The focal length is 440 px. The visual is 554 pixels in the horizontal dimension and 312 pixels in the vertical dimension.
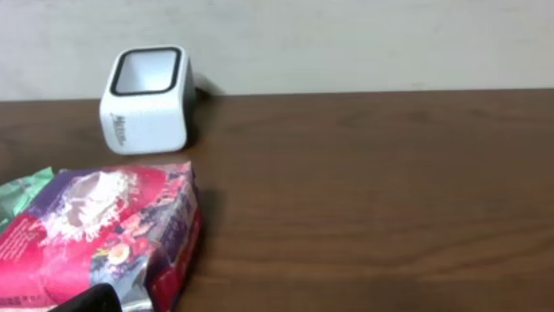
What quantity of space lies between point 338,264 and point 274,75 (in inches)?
13.44

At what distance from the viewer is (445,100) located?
0.55 m

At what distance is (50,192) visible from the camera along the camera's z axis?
355 mm

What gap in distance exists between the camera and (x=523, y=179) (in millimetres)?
388

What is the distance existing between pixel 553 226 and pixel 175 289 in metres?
0.30

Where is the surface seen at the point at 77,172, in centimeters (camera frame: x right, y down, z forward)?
(-16.1, 1.4, 37.7)

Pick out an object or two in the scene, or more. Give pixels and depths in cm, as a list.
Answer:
- scanner [149, 96]: 48.4 cm

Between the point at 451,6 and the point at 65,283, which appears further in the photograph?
the point at 451,6

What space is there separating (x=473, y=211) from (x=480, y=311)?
107 mm

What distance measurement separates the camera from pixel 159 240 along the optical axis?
29.4cm

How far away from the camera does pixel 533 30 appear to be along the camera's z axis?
52.2 centimetres

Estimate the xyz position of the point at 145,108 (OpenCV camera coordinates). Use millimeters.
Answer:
(-135, -50, 479)

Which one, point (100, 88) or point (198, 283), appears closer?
point (198, 283)

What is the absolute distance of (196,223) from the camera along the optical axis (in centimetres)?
35.9

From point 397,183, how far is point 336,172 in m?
0.06

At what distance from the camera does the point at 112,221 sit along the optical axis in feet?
1.00

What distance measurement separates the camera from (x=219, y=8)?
0.57 metres

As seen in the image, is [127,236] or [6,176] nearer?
[127,236]
